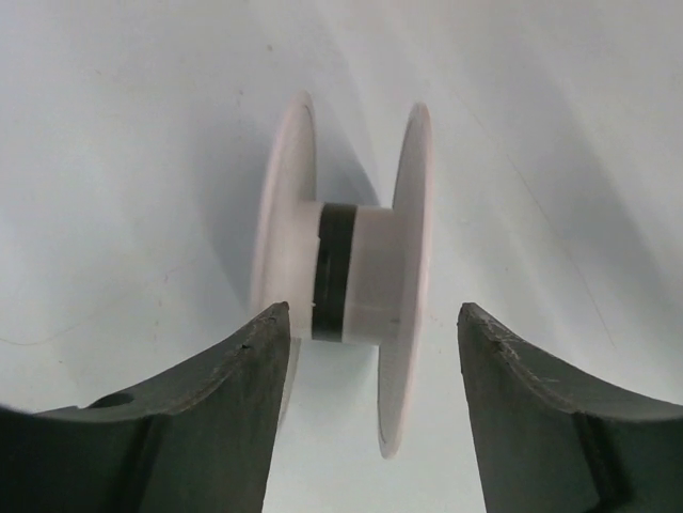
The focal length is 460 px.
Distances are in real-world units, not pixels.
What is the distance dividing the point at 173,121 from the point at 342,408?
0.898ft

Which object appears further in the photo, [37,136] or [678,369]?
[37,136]

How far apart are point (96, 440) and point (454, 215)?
0.35 m

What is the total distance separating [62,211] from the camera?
1.266 ft

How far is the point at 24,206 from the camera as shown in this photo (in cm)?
38.7

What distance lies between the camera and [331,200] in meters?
0.38

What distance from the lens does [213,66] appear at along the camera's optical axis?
403 mm

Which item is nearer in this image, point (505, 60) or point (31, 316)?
point (31, 316)

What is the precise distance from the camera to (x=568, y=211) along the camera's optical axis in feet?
1.24

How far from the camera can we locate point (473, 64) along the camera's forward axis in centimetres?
40.0

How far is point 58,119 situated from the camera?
1.306 ft

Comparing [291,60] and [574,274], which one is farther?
[291,60]

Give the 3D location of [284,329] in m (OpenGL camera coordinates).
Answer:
(-0.017, -0.022, -0.139)

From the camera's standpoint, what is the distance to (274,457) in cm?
35.4

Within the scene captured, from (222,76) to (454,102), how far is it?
0.20 m

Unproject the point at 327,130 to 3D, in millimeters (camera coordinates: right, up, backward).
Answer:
(-11, 106, -392)

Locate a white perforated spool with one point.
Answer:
(406, 192)

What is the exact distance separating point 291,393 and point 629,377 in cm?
27.4
